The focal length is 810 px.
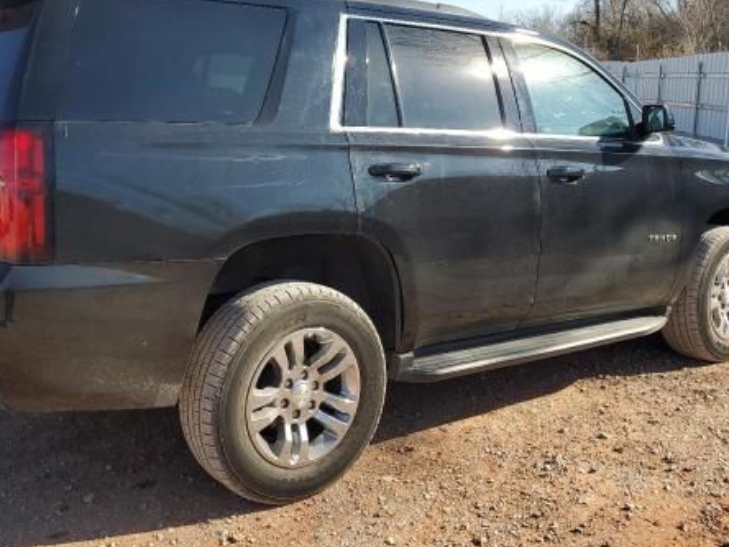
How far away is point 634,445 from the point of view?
366cm

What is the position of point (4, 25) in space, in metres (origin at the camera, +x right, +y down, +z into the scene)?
(-1.30, -0.90, 2.84)

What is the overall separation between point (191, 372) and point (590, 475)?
1673 millimetres

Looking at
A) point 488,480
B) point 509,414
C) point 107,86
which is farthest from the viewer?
point 509,414

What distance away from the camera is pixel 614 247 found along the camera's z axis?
4091mm

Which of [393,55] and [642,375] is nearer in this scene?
[393,55]

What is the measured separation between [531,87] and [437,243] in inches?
41.4

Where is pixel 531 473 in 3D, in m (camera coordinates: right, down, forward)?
(0.68, 0.81, 3.39)

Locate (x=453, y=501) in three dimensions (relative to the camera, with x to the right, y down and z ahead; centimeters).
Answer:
(34, 87, 316)

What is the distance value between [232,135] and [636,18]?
56262mm

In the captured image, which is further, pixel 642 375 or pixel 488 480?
pixel 642 375

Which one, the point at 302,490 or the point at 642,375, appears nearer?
the point at 302,490

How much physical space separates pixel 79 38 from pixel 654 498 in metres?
2.70

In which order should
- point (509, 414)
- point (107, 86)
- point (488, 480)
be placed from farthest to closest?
point (509, 414), point (488, 480), point (107, 86)

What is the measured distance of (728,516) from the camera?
10.0 ft

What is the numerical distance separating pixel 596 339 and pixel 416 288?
1191mm

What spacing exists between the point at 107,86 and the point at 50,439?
1745 millimetres

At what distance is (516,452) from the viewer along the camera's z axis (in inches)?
141

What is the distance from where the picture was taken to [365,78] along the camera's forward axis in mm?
3293

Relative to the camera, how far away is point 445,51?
11.9 feet

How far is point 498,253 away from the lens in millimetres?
3605

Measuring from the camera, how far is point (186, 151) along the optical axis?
108 inches

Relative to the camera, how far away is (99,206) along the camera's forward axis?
2584 millimetres
